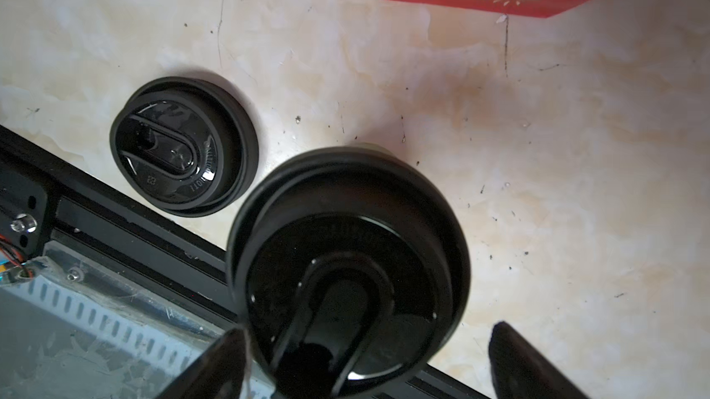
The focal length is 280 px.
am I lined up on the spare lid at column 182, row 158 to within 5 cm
no
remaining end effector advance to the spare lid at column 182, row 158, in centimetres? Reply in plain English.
10.8 cm.
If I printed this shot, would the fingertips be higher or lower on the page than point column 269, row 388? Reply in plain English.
The fingertips are higher in the shot.
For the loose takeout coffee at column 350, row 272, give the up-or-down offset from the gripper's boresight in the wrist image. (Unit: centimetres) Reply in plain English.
2.7 cm up in the tool frame.
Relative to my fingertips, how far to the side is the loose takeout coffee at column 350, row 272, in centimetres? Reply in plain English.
Approximately 0.4 cm to the left.
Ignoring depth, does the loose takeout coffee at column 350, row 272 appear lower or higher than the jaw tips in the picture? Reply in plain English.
The loose takeout coffee at column 350, row 272 is higher in the picture.
